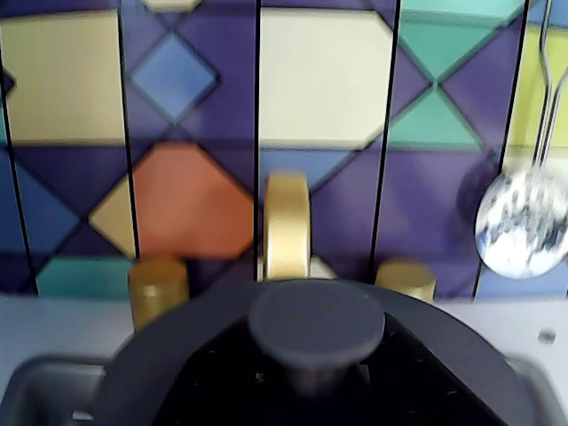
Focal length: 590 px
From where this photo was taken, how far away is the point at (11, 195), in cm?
26.9
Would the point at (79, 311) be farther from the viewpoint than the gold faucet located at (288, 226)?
Yes
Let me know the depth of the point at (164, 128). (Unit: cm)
25.2
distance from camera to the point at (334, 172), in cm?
26.5
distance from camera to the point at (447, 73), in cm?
24.7
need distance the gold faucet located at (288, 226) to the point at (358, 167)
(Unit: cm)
8.1
